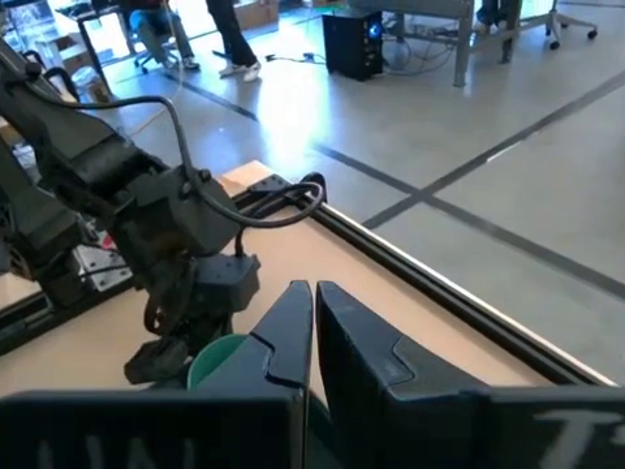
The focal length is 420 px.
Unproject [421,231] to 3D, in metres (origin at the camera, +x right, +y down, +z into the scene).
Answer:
(0.500, -0.015, 2.005)

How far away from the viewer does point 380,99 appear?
126.25 inches

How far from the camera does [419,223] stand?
6.722 ft

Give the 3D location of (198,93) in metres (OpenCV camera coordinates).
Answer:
(-1.037, -1.283, 3.766)

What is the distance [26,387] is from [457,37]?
3.542 m

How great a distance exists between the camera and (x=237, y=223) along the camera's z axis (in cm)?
35.1

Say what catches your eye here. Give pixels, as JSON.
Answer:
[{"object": "cup", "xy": [211, 356]}]

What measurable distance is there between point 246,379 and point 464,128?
2918mm

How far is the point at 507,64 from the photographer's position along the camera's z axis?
3.473 m

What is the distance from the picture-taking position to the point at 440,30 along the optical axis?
3.455 metres

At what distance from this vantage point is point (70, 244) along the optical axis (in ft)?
1.723

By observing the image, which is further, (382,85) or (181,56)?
(181,56)

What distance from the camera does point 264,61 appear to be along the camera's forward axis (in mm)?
4232

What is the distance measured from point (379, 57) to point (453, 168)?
165.0 centimetres

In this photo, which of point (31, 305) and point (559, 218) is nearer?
point (31, 305)

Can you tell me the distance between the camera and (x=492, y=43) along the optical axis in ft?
11.987

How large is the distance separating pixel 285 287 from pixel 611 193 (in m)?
2.112
